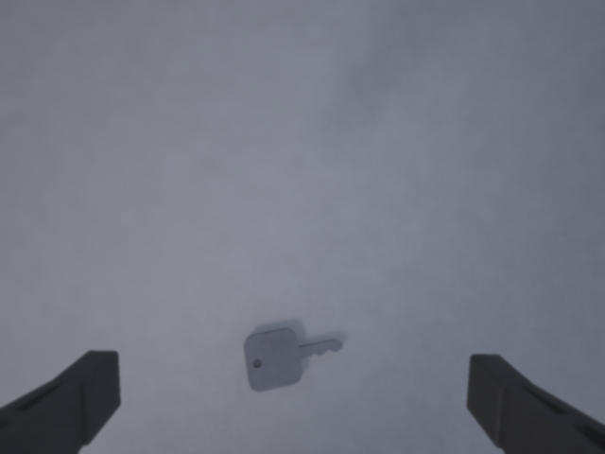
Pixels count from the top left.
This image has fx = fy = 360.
Relative to the camera, is pixel (268, 391) nearer than pixel (567, 342)? (Y/N)

Y.

Need depth of the key located at (280, 357) from the camera. Answer in centimetres. Leave out the unit.

17.1

How far back from the lens is pixel (264, 211)? Answer in centimetres. Leave out the unit.

18.1

Is pixel (46, 233) further back in the scene than pixel (433, 97)? (Y/N)

N.

In this picture, how far from the camera is pixel (343, 346)? Answer in centimetres. Leave out the unit.

18.1

Quick one: depth of pixel (65, 362)? Answer in centimetres. Leave out the unit.

15.6

How far off is pixel (433, 97) from the key located at (280, 357)? Answer in centimetres. Leave out the unit.

16.4

What's the spatial distance between pixel (46, 233) and pixel (567, 342)? Answer in centimetres. Leave out the unit.

27.6

